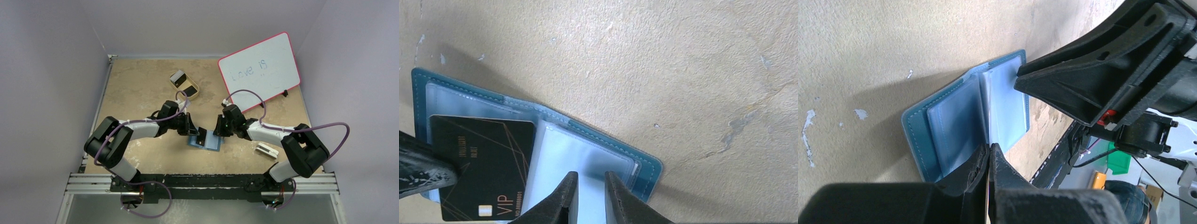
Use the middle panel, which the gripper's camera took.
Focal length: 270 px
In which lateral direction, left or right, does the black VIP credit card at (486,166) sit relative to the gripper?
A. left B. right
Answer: A.
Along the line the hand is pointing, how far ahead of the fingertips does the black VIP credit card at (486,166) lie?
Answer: 0.6 inches.
